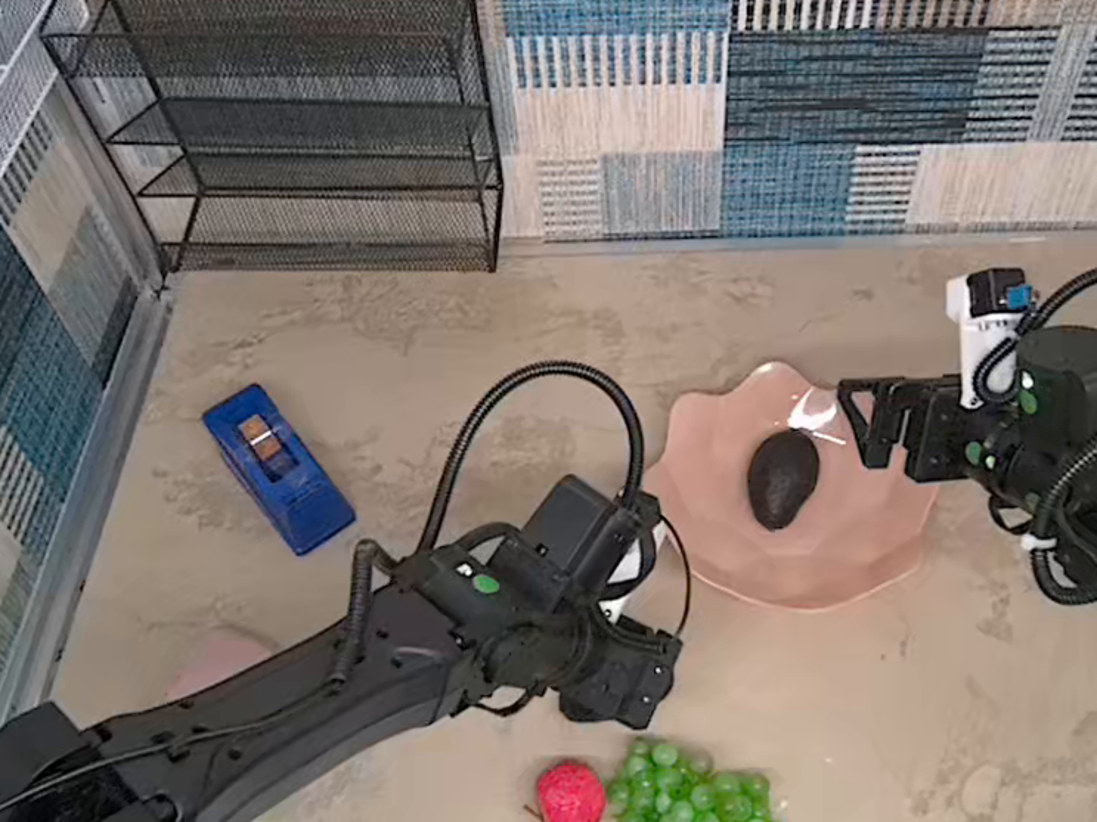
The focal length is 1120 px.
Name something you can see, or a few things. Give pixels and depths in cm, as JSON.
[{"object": "green fake grape bunch", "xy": [665, 797], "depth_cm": 81.2}]
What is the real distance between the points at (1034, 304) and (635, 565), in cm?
30.7
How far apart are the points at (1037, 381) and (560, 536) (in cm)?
29.3
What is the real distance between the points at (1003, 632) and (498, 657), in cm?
52.7
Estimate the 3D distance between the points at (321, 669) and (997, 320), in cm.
47.2
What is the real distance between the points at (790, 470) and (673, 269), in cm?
32.0
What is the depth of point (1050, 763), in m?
0.88
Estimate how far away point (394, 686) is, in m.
0.55
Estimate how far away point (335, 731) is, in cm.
52.3
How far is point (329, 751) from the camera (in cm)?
52.7
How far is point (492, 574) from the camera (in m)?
0.63
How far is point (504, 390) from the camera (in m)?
0.73
